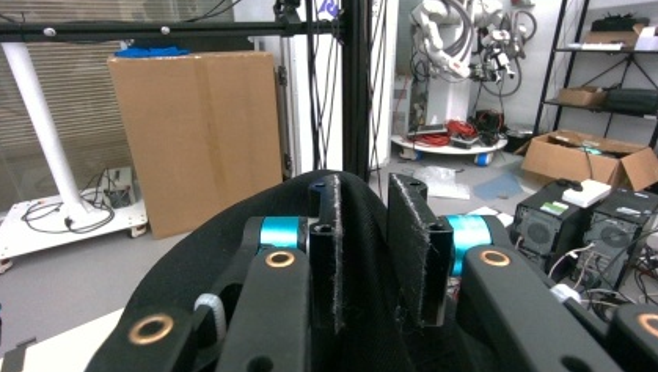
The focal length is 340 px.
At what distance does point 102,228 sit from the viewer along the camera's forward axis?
1706 mm

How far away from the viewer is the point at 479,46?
8.798 ft

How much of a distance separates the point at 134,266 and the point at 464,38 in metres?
2.610

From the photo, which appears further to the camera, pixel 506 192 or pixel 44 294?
pixel 506 192

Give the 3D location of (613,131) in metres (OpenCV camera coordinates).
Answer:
(2.094, -0.406, 2.489)

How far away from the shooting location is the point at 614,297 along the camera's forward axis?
1.308m

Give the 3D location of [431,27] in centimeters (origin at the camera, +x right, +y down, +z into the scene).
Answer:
(72.5, -112.7, 241.1)

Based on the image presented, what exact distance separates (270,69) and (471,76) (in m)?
1.613

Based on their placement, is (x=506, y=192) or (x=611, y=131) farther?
(x=611, y=131)

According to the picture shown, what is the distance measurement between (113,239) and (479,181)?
2.274m

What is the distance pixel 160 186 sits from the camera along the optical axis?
1712mm

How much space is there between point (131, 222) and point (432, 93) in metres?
2.377

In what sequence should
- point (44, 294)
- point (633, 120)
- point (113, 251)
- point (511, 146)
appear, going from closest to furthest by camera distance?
point (44, 294), point (113, 251), point (633, 120), point (511, 146)

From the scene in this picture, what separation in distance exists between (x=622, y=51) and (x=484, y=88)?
1109 millimetres

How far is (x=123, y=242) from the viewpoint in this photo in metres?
1.740

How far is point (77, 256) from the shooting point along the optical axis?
163.6 centimetres

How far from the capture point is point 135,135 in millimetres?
1580

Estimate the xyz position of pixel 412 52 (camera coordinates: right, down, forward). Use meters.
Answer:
(0.677, -1.087, 2.766)

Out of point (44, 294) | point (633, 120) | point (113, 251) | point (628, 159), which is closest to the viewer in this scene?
point (44, 294)

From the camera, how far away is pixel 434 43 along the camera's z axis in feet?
7.908

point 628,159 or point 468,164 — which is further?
point 468,164

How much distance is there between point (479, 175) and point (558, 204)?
1.219 metres

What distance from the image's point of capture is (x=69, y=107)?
2013 mm
